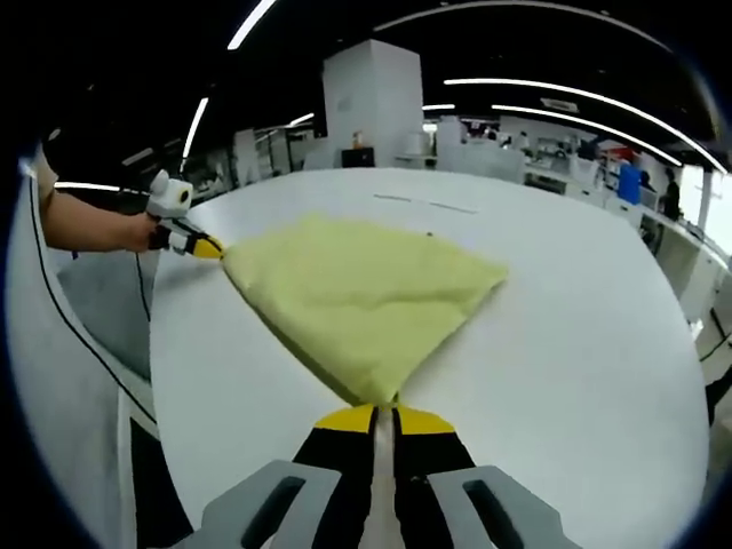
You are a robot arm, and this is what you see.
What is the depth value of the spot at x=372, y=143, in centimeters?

About 259.8 cm.

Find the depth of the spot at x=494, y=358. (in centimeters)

It's 15.0 cm away.

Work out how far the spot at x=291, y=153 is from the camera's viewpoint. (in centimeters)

Depth: 463.4 cm.

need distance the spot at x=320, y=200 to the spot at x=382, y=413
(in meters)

I'd say 0.611 m.

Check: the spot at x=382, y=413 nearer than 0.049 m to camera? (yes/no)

no

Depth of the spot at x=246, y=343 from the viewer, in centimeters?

18.0 cm from the camera.

